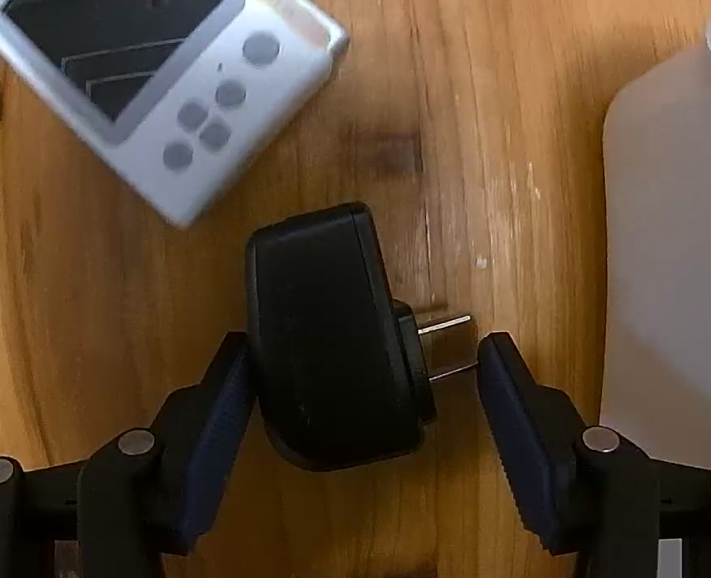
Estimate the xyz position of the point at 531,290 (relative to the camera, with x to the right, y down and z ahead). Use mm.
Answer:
(50, 1, 136)

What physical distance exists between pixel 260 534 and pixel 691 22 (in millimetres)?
225

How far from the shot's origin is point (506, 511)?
0.484 feet

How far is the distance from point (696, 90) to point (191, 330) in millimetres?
135

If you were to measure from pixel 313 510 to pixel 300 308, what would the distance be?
0.238 feet

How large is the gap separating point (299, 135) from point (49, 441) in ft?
0.39

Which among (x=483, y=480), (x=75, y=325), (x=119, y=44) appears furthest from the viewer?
(x=483, y=480)

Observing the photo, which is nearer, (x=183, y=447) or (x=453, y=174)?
(x=183, y=447)

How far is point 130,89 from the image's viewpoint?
0.09 m

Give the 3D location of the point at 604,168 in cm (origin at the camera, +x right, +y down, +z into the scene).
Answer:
(7.1, -3.3, 12.7)

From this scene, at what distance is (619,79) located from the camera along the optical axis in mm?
130

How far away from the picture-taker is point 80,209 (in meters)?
0.12

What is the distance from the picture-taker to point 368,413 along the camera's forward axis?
0.346ft

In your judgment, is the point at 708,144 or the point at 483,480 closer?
the point at 708,144

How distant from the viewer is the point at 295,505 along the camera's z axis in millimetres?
139

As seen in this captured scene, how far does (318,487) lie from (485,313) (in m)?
0.07

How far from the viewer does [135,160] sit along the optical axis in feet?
0.31

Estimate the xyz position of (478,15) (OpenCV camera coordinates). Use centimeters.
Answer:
(3.5, -7.6, 12.2)

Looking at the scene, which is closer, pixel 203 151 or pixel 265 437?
pixel 203 151

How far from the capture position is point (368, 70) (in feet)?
0.40

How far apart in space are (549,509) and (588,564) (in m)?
0.01

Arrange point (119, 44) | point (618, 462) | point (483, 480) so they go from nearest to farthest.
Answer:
point (618, 462)
point (119, 44)
point (483, 480)

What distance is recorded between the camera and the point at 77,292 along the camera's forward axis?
0.401 ft
